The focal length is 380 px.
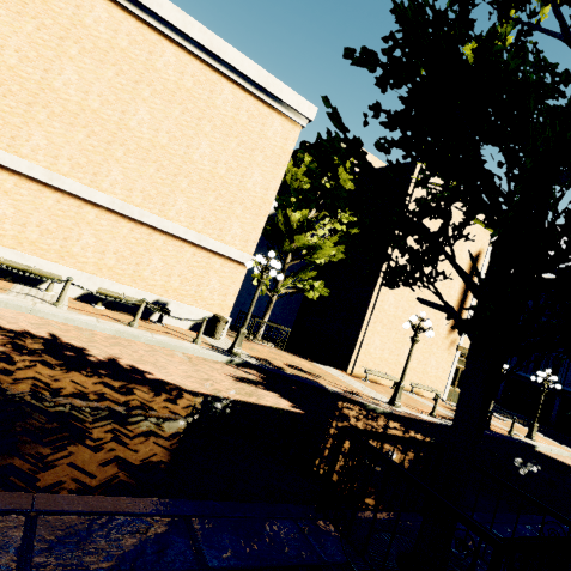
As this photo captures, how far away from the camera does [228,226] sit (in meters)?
15.0

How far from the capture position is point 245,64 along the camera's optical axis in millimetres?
14159

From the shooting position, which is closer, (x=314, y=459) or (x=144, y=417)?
(x=144, y=417)

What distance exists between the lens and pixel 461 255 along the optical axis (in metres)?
22.0

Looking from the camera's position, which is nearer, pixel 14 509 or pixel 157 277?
pixel 14 509

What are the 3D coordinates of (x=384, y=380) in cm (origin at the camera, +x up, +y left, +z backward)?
(-486, -524, -2030)

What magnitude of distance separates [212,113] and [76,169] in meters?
5.13

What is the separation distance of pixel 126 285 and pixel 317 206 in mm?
11914

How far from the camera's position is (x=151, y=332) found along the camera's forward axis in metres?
11.9

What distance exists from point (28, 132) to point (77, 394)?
9705mm

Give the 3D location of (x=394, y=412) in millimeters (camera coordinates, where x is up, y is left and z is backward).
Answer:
(-4205, -3686, -13091)

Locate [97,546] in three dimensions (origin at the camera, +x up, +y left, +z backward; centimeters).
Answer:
(-193, 140, -310)

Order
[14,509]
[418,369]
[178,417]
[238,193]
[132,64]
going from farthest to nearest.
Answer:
[418,369], [238,193], [132,64], [178,417], [14,509]

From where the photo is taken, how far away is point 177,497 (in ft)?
14.2

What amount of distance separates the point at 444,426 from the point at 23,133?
56.2ft

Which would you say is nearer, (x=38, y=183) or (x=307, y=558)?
(x=307, y=558)

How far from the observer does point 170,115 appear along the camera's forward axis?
1346 centimetres

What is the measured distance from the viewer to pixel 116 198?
42.9 feet

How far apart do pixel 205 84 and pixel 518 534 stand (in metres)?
15.3

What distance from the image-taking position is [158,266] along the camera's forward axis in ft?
46.1

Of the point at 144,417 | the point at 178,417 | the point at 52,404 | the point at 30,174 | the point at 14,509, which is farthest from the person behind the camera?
the point at 30,174

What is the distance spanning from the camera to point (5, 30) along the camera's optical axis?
11.0m

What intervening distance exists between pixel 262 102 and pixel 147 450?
1370cm
